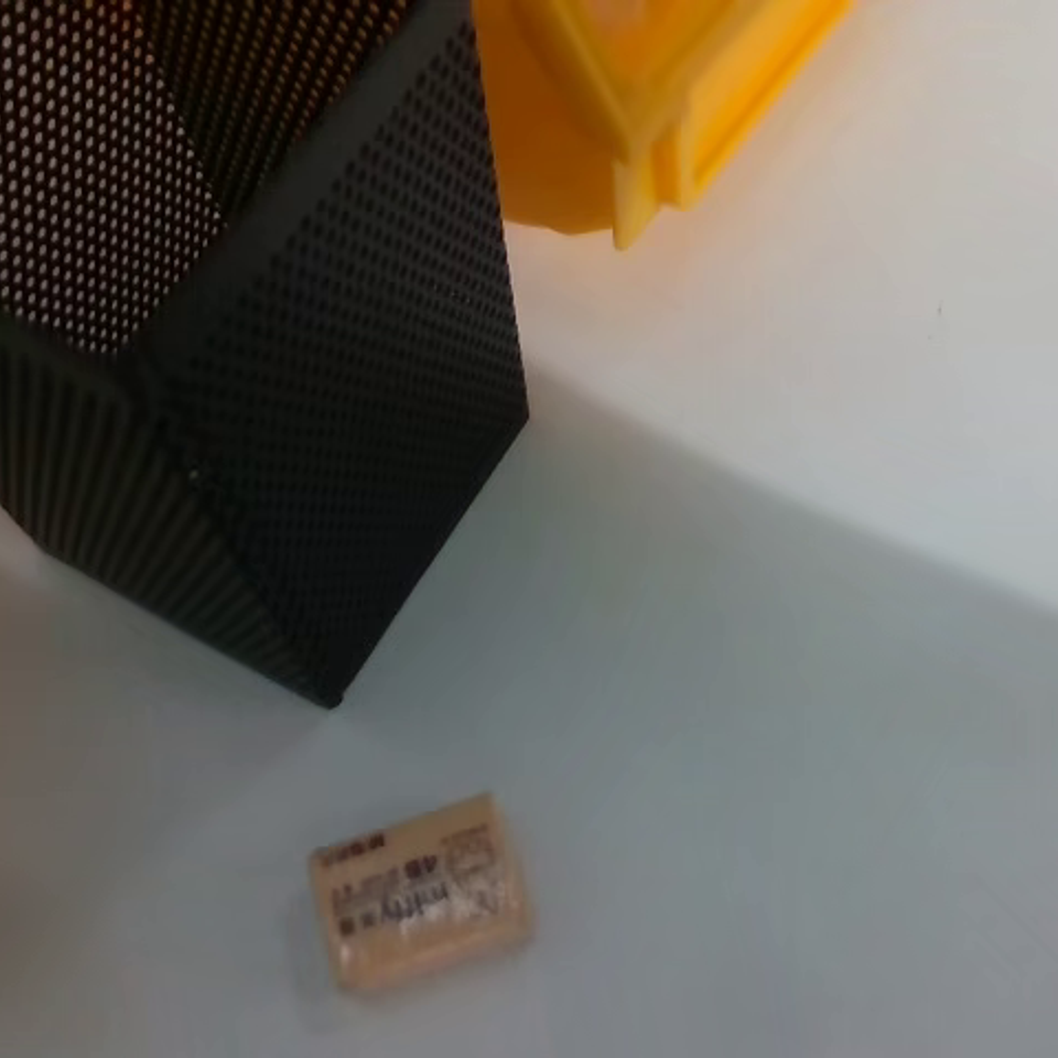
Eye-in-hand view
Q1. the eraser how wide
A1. roughly 32 mm

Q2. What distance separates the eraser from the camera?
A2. Depth: 213 mm.

